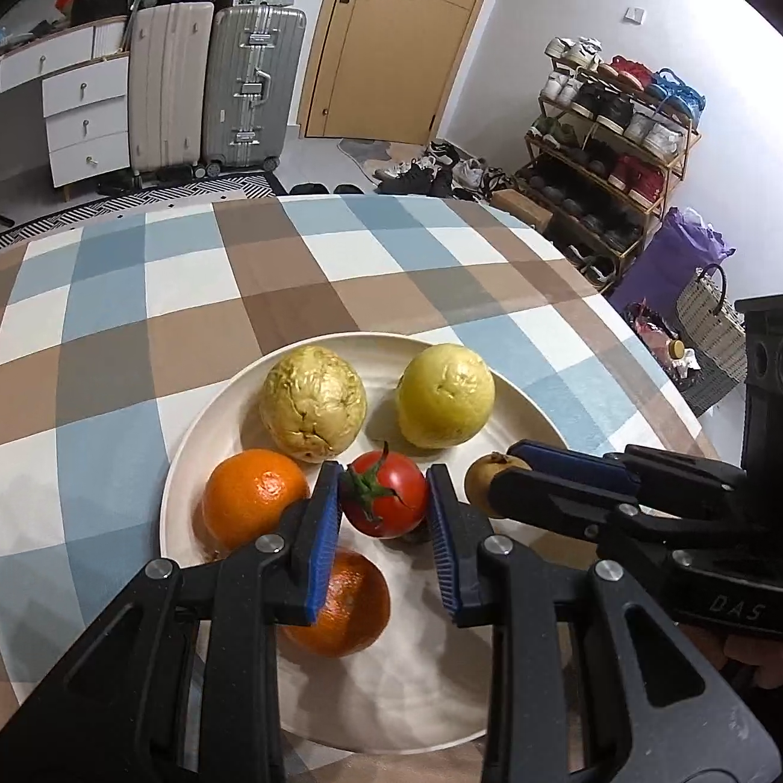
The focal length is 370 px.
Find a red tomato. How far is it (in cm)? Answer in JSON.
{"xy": [382, 488], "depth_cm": 11.3}
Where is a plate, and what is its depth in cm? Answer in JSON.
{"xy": [415, 691], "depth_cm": 11.1}
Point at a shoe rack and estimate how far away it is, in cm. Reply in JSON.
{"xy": [653, 218], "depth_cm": 108.1}
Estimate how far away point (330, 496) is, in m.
0.103
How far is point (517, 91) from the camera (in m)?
1.518
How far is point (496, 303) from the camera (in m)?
0.298
